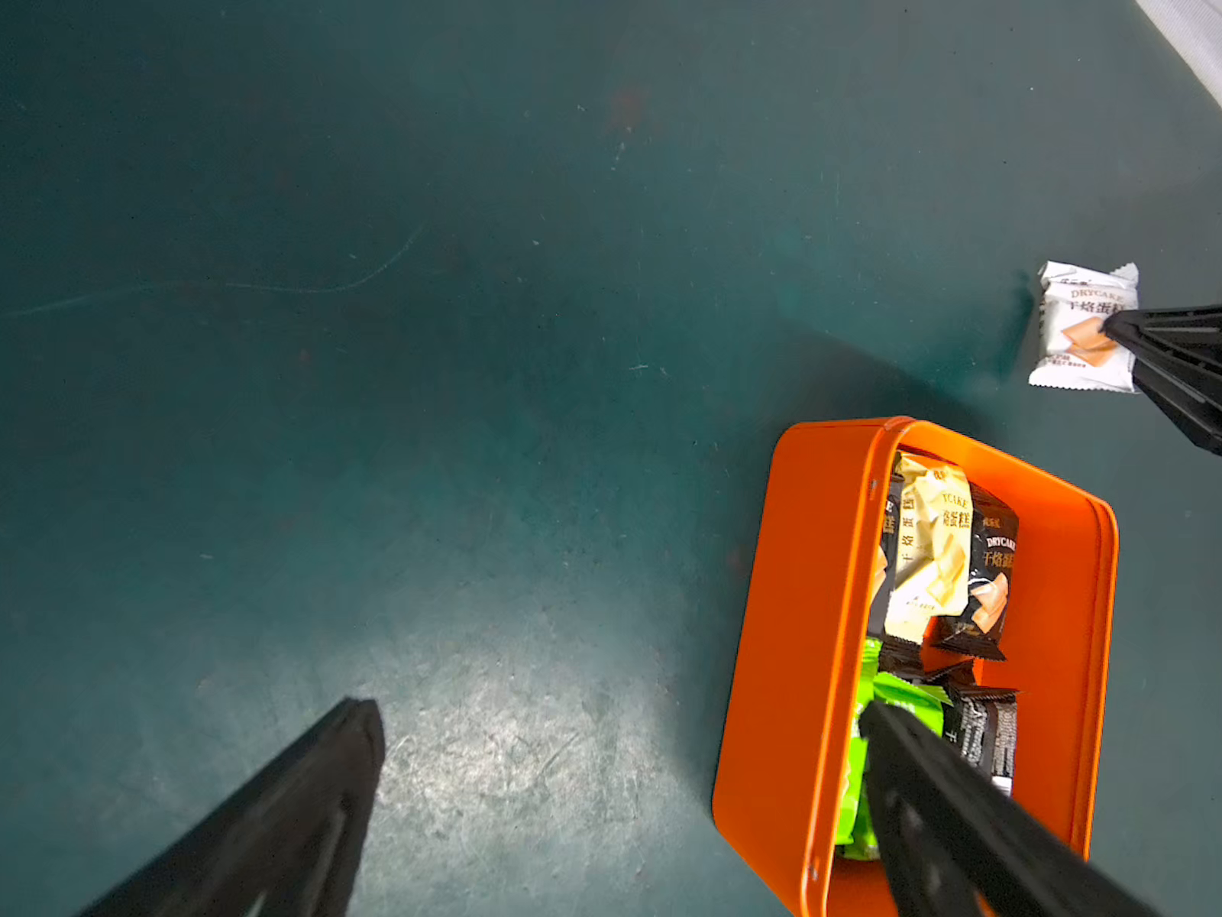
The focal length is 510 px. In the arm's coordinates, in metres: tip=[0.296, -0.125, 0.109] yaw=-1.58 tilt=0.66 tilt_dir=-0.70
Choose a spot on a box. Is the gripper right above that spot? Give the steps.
Box: pixel (809, 596)
Going straight down, the gripper lands at: (502, 606)
Error right in the image ≈ 0.110 m
Error up in the image ≈ -0.001 m
Image right, in the arm's axes = (cos(yaw), sin(yaw)) = (cos(-1.58), sin(-1.58)) = (-0.009, -1.000)
Image up, in the arm's axes = (-sin(yaw), cos(yaw)) = (1.000, -0.009)
Move = error right × image right + error up × image up = 0.110 × (-0.009, -1.000) + (-0.001) × (1.000, -0.009) = (-0.002, -0.110) m
New position = tip + move = (0.296, -0.125) + (-0.002, -0.110) = (0.294, -0.235) m
Length of the move = √((-0.002)² + (-0.110)²) = 0.110 m
Lined up (within 0.02 m)? 0.110 ≥ 0.02, so no
